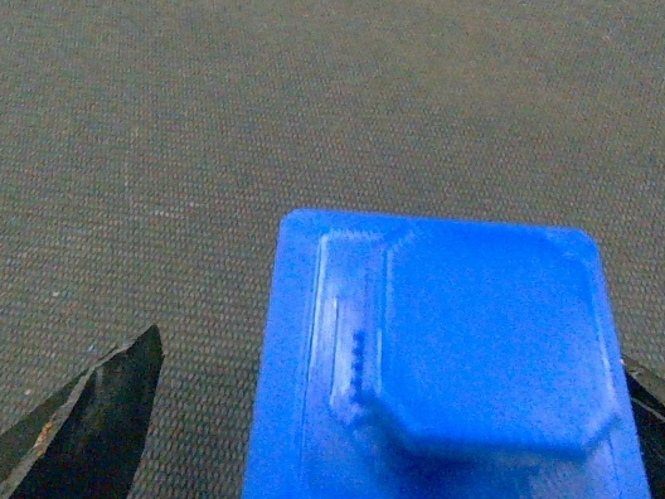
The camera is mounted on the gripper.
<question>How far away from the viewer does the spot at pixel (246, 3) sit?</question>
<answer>20.3 centimeters.</answer>
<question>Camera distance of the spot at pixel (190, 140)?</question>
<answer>16.5 centimeters.</answer>
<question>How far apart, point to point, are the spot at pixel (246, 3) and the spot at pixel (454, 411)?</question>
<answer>19.6 centimeters.</answer>
